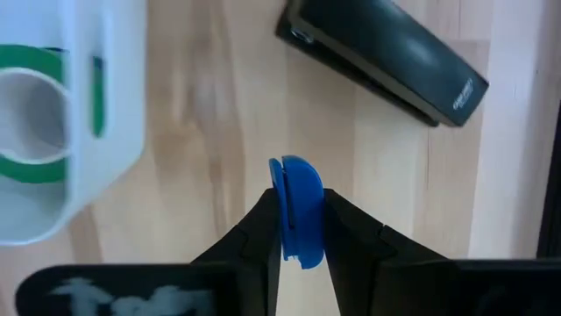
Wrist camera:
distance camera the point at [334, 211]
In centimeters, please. 8.6 cm
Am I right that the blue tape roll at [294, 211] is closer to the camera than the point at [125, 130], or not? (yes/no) Yes
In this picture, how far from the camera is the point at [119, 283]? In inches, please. 1.3 in
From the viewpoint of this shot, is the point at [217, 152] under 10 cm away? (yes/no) No
